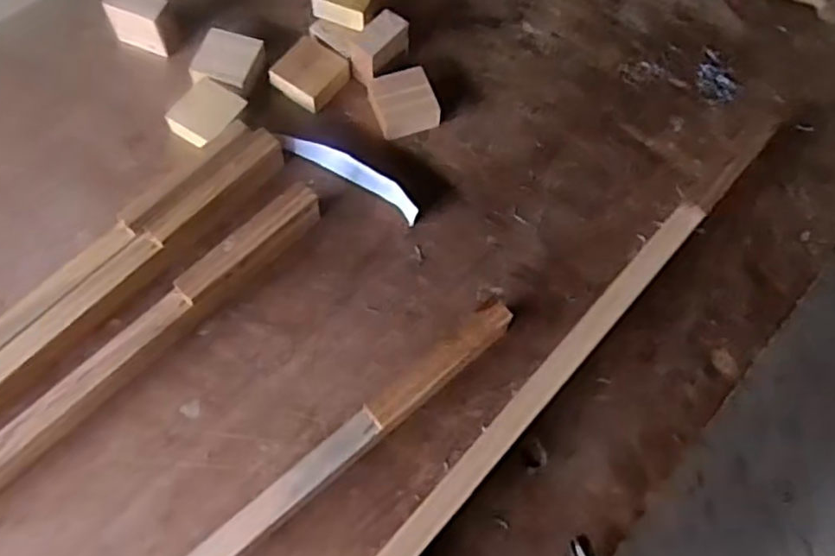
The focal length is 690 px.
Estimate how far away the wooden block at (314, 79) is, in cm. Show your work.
Endpoints: (332, 51), (287, 98)
Real span ≈ 7.1 cm
Apparent span = √((332 − 287)² + (98 − 51)²) = 65 px
Distance from the camera = focal length × real span / apparent span = 690 × 7.1 / 65 = 75.4 cm
